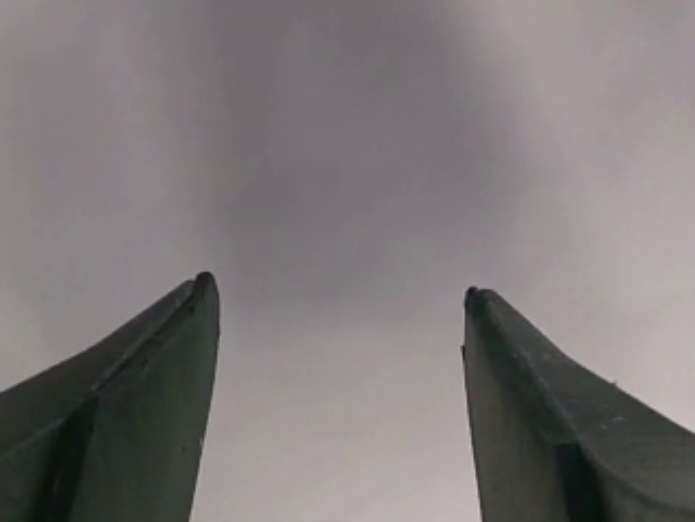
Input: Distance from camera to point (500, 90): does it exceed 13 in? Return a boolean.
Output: False
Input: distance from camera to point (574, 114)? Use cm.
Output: Somewhere near 17.8 cm.
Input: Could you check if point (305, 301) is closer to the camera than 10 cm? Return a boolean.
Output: False
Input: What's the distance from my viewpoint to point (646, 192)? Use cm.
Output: The camera is 19.8 cm from point (646, 192).
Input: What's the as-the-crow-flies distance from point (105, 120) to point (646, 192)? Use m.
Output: Roughly 0.123 m.
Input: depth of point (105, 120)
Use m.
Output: The depth is 0.157 m.
